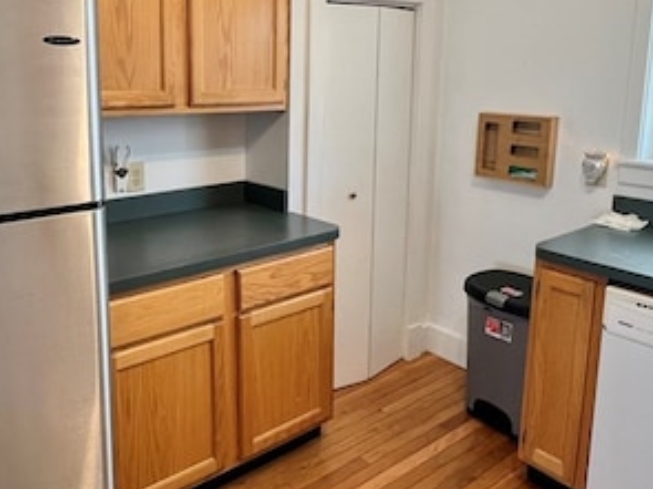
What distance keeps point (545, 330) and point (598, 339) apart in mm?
175

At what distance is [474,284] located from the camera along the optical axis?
2634mm

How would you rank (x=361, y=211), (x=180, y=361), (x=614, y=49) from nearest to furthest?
(x=180, y=361) < (x=614, y=49) < (x=361, y=211)

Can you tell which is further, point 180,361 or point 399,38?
point 399,38

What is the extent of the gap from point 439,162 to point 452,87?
0.38 m

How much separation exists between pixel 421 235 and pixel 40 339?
2115mm

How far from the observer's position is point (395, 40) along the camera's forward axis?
269cm

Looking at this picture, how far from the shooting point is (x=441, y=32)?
2.82 m

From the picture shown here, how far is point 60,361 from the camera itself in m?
1.36

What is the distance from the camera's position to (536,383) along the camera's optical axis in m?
2.20

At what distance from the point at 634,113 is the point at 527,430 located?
1233 mm

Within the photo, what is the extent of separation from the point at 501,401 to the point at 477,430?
17 cm

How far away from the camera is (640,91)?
2320 mm

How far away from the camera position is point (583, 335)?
6.65 ft

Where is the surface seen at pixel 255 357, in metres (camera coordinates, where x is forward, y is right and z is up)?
(2.12, -0.26, -0.38)

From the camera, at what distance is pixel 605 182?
249 centimetres

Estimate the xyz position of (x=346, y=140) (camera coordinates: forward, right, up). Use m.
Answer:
(2.62, 0.08, 0.48)

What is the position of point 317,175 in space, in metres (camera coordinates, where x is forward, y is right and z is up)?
(2.54, -0.05, 0.31)

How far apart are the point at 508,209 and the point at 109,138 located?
1.78 metres

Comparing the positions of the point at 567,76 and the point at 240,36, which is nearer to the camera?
the point at 240,36

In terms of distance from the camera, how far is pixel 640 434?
194cm

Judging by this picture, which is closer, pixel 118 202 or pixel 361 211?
pixel 118 202

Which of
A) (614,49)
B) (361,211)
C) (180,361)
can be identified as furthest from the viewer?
(361,211)
